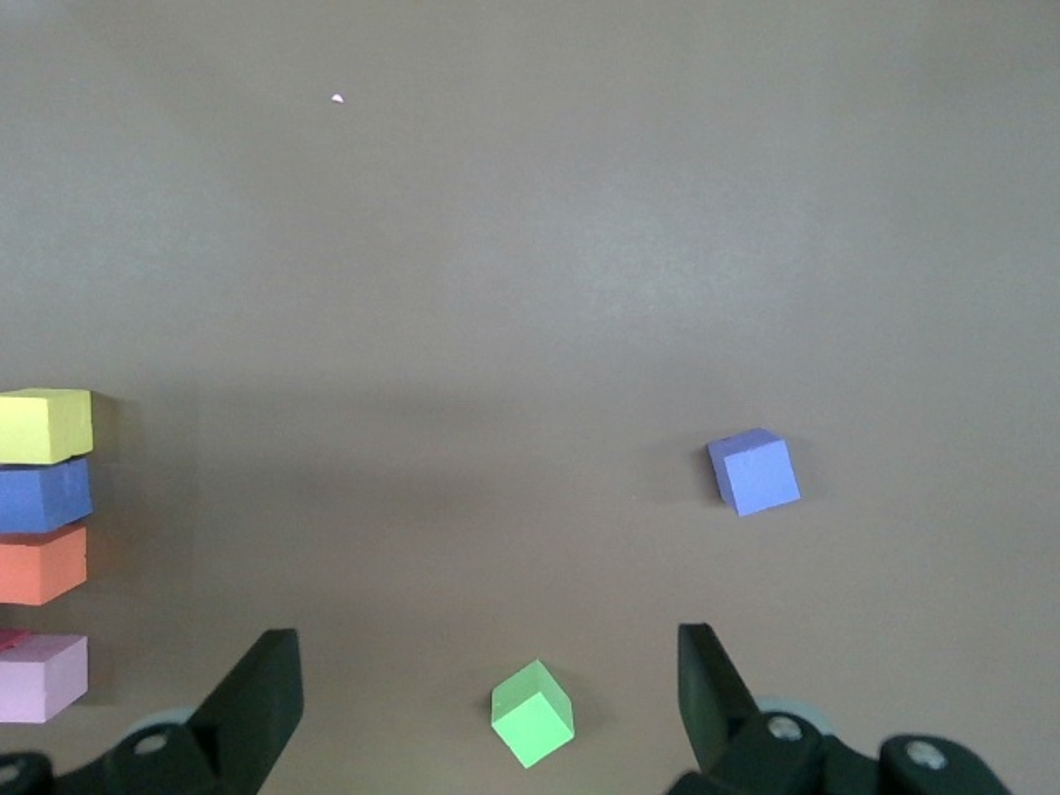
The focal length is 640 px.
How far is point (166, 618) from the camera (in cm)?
67.4
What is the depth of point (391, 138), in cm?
60.6
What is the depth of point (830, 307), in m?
0.622
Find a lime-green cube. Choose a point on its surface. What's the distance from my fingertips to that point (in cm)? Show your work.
Where the fingertips would meet: at (491, 633), depth ~ 16.4 cm
Lime-green cube: at (534, 714), depth ~ 62.2 cm
Ahead = object depth - fingertip depth = 62.2 - 16.4 = 45.8 cm
Right of the fingertips ~ 1.1 cm
Down from the fingertips ~ 24.7 cm
Distance = sqrt(ahead**2 + right**2 + down**2) = sqrt(45.8**2 + 1.1**2 + 24.7**2) = 52.0 cm
